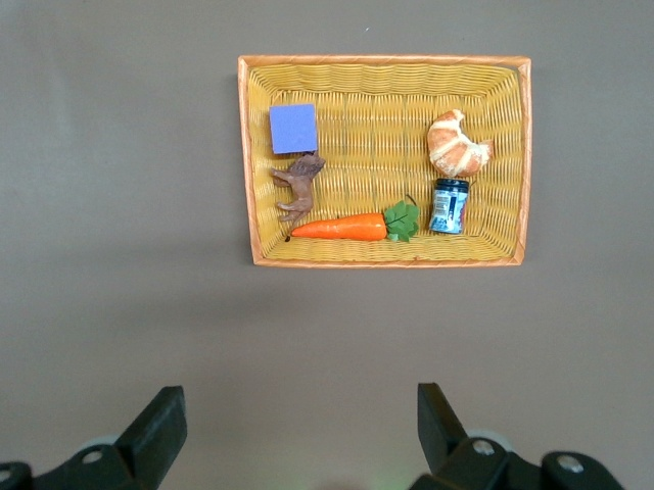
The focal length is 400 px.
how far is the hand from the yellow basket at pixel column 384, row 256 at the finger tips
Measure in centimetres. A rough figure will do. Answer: 43 centimetres
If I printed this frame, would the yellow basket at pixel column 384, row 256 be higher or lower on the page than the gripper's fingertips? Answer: higher
